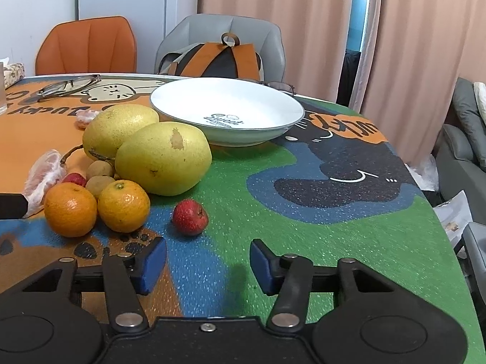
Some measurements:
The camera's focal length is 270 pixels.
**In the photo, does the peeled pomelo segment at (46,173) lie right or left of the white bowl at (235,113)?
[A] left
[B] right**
A

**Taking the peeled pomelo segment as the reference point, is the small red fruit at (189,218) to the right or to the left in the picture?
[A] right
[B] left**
A

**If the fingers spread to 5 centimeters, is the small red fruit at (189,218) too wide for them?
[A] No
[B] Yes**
A

